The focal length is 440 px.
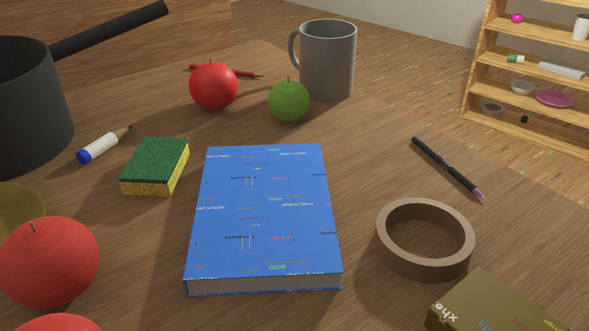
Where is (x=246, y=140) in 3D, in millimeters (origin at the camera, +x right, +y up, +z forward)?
(-65, 34, 597)

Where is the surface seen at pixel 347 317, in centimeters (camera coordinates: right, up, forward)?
(4.5, -13.1, 37.5)

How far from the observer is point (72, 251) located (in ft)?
1.177

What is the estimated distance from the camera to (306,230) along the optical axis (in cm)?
42.6

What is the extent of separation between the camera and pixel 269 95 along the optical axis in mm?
618

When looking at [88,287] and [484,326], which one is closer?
[484,326]

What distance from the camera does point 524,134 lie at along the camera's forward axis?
192.7cm

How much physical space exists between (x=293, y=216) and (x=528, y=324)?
8.74 inches

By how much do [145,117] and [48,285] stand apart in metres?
0.345

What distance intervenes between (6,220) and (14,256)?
15.1 centimetres

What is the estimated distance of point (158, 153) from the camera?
52.9cm

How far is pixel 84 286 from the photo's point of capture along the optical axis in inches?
14.69

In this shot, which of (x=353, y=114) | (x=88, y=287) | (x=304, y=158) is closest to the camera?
(x=88, y=287)

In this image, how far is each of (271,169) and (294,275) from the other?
0.156 metres

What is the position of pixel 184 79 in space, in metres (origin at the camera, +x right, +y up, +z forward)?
(-0.189, 0.147, 0.751)

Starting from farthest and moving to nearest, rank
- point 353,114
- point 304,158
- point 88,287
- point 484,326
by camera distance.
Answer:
1. point 353,114
2. point 304,158
3. point 88,287
4. point 484,326

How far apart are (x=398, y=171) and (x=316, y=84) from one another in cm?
20.5

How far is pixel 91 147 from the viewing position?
0.554 m

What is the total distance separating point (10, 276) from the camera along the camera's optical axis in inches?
13.48

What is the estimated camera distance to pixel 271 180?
0.489 metres

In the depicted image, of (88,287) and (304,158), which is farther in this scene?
(304,158)

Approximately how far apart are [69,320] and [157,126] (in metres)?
0.369

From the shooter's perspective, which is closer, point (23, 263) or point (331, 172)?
point (23, 263)
